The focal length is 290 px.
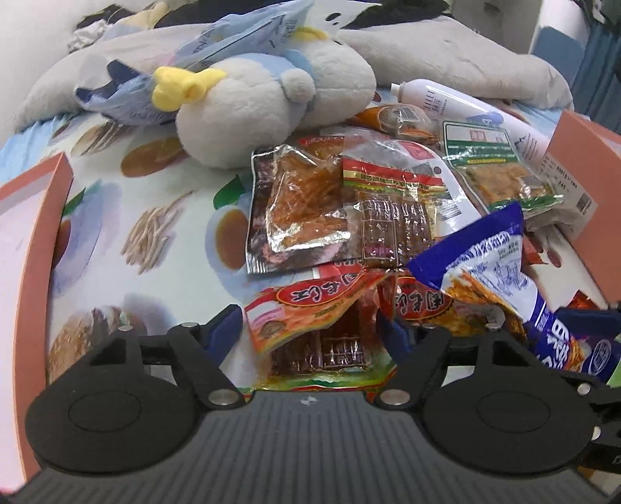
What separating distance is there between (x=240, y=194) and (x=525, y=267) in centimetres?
25.2

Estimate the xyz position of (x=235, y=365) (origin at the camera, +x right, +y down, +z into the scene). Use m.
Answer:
(-0.041, 0.066, 0.144)

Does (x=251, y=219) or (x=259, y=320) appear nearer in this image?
(x=259, y=320)

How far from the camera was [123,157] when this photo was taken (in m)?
0.26

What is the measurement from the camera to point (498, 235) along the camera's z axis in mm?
158

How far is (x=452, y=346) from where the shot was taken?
84mm

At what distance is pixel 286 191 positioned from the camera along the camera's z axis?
0.20 metres

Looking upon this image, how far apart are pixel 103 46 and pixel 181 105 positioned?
18.90 inches

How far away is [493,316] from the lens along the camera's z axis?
0.14m

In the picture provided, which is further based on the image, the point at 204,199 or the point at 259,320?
the point at 204,199

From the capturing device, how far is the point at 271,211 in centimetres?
20.0

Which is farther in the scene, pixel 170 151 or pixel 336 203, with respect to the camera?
pixel 170 151

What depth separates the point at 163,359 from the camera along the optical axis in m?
0.08

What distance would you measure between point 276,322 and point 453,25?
0.86 meters

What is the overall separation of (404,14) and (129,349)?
792 mm

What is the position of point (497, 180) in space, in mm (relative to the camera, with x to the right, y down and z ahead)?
(179, -61, 232)

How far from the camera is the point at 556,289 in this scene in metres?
0.19

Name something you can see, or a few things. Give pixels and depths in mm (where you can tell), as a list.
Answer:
- food-printed bedsheet (163, 217): 208 mm
- yellow tuft (179, 88): 160 mm
- white cylindrical bottle (470, 105): 298 mm
- red-and-orange crinkled snack packet (311, 310): 135 mm
- red-and-yellow banner (392, 175): 220 mm
- salmon-pink cardboard box lid (29, 217)
